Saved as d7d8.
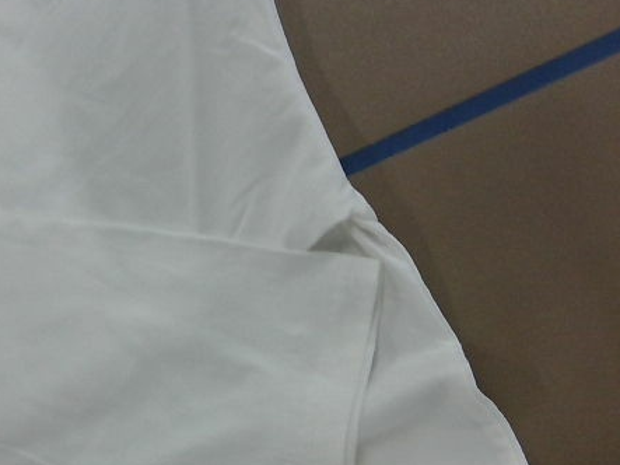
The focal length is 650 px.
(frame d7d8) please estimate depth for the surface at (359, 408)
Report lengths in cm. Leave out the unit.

31.5

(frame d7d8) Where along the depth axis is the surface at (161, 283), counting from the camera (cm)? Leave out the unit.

34.6

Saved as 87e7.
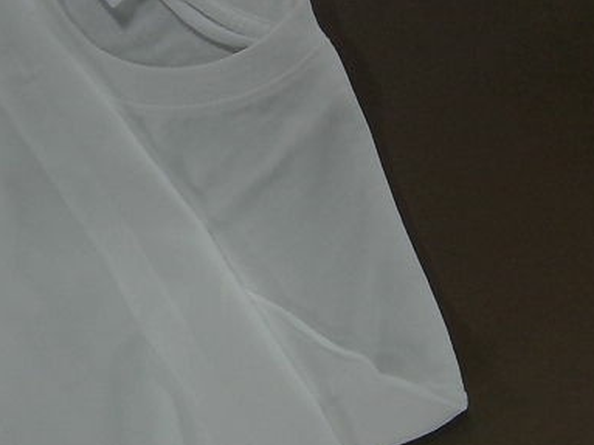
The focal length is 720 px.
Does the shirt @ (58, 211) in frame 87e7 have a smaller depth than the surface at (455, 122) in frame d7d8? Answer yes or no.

No.

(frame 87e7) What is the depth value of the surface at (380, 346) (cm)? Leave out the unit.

35.0

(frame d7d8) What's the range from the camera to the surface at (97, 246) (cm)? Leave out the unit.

35.7

